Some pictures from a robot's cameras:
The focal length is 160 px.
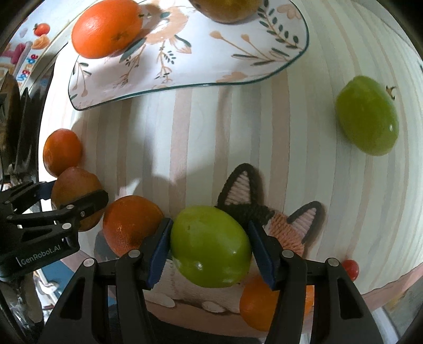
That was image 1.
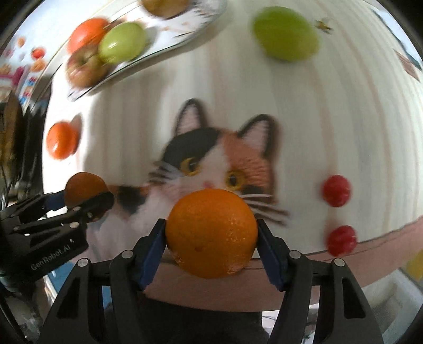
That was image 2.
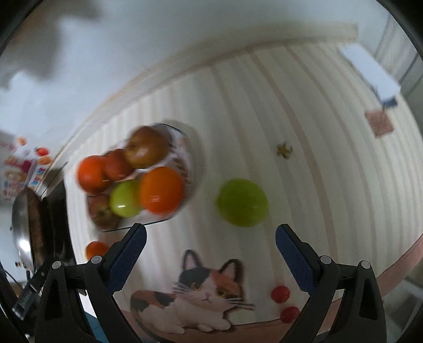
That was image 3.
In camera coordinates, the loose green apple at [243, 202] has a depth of one hundred seventy-one millimetres.
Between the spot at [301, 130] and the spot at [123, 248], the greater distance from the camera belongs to the spot at [301, 130].
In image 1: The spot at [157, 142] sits one hundred thirty-eight millimetres from the camera.
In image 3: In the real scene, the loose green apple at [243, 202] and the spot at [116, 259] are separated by one hundred thirty-five millimetres, point to point.
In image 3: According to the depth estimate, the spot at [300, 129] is two hundred three millimetres from the camera.
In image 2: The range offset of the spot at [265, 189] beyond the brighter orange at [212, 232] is forty-seven millimetres.
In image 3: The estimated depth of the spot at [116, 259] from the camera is sixty-six millimetres.
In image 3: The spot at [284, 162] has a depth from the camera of two hundred six millimetres.
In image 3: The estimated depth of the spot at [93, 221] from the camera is two hundred nineteen millimetres.
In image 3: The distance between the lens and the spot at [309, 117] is two hundred millimetres.
